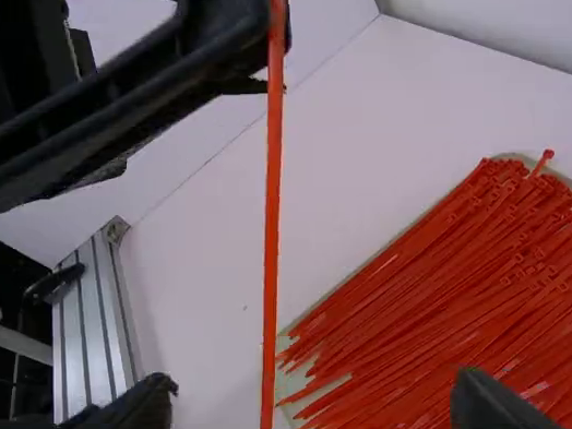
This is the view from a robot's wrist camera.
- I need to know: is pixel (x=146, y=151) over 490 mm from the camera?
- yep
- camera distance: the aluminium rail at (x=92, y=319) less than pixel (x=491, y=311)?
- nope
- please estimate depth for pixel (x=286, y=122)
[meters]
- 0.76 m
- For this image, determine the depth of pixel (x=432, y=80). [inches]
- 25 in
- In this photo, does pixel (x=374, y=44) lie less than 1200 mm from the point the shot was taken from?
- yep
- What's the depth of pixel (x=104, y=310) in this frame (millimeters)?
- 650 mm
